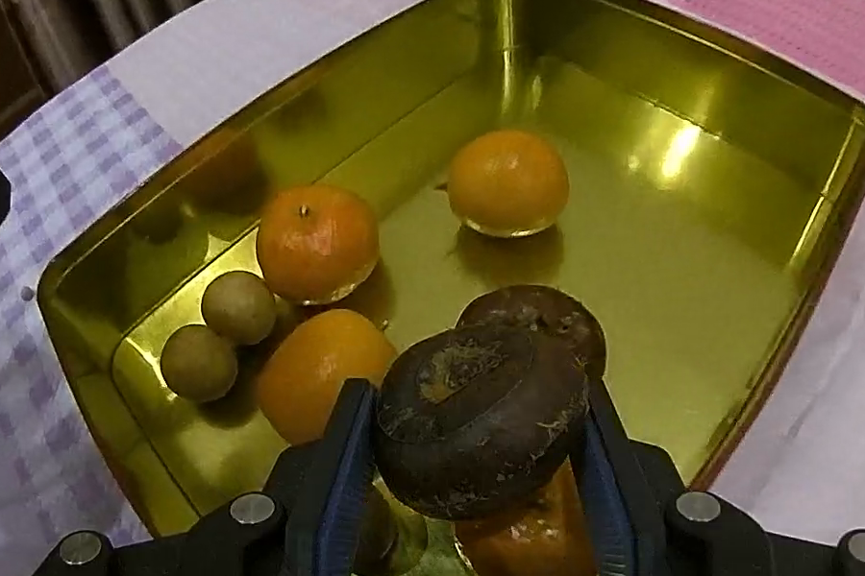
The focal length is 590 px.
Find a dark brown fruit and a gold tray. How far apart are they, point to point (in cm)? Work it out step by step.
Dark brown fruit: at (483, 409), depth ≈ 9.8 cm
Gold tray: at (718, 167), depth ≈ 21.8 cm
Offset across the image ≈ 11.1 cm
Depth offset = 21.8 - 9.8 = 12.0 cm
Distance = sqrt(offset across the image^2 + depth offset^2) = sqrt(11.1^2 + 12.0^2) = 16.3 cm
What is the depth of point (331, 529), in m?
0.076
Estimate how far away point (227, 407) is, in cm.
17.1
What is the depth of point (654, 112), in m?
0.239
